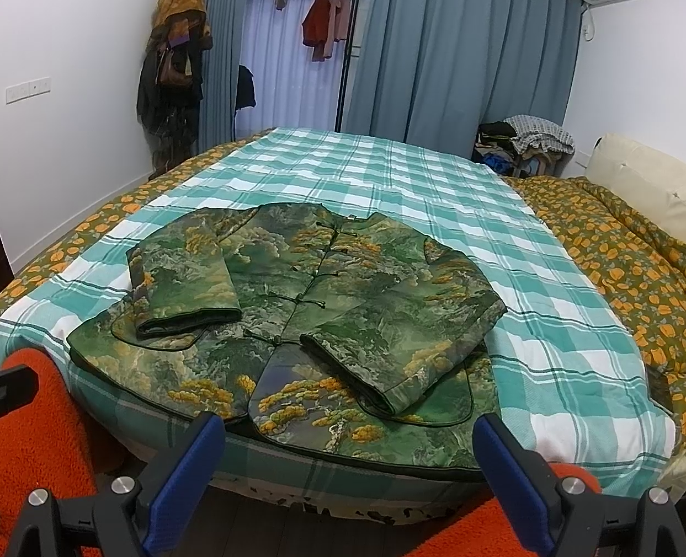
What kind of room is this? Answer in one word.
Bedroom
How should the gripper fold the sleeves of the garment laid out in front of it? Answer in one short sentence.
Pinch each sleeve near the cuff and lay it flat across the front without tugging on the fastenings.
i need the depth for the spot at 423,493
0.3 m
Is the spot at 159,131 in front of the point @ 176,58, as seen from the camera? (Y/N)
N
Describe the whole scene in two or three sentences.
A green patterned jacket with yellow details lies on a teal and white checked cloth spread over a bed, with orange and olive patterned bedding showing at the sides. Blue-grey curtains hang at the back, with clothes hanging at the left and a pile of fabric at the right. Two dark grippers with blue pads reach in from the bottom, near something bright orange and fuzzy.
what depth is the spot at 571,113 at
2.1 m
